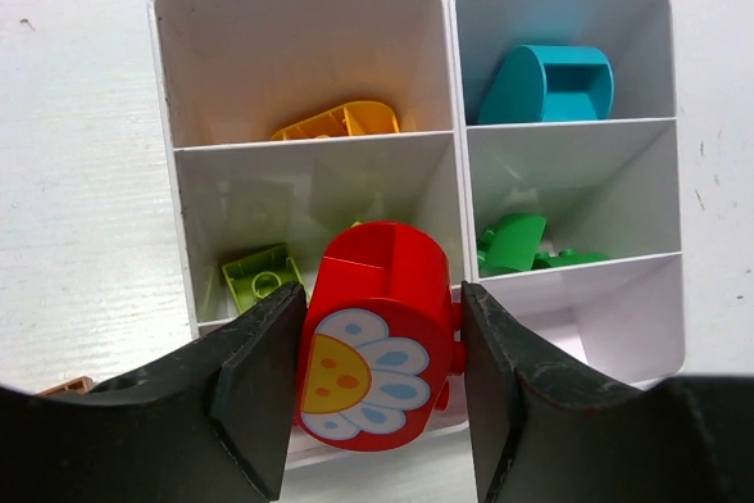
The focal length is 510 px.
<question>Should the camera swing right or left to bring the white six-compartment container tray located at <258, 54> toward the centre of the view?
1: right 2: left</question>
<answer>2</answer>
<question>If the photo were mistakenly rotated 180 degrees and then flipped left-to-right, which side of centre would the white six-compartment container tray located at <258, 54> be on, left or right?
1: right 2: left</question>
<answer>2</answer>
